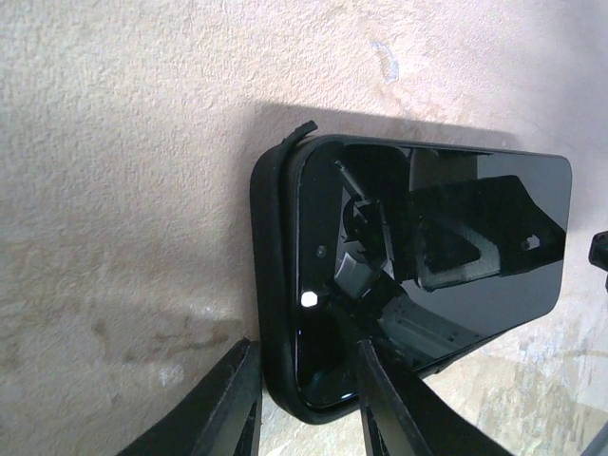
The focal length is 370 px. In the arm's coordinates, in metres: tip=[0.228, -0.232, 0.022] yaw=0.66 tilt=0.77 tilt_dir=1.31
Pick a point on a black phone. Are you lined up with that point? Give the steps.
Black phone: at (421, 249)
Spot straight below the gripper: (310, 360)
Offset right in the picture: about 0.036 m
Offset up in the picture: about 0.027 m
Picture right, in the arm's axes = (cos(yaw), sin(yaw)) = (cos(0.66), sin(0.66)) = (0.790, 0.613)
Picture up, in the arm's axes = (-sin(yaw), cos(yaw)) = (-0.613, 0.790)
Move = offset right * picture right + offset up * picture up = 0.036 * (0.790, 0.613) + 0.027 * (-0.613, 0.790) = (0.012, 0.043) m
New position = tip + move = (0.228, -0.232) + (0.012, 0.043) = (0.240, -0.189) m
Distance to move = sqrt(0.012^2 + 0.043^2) = 0.045 m
Lined up (within 0.02 m)? 0.045 >= 0.02, so no
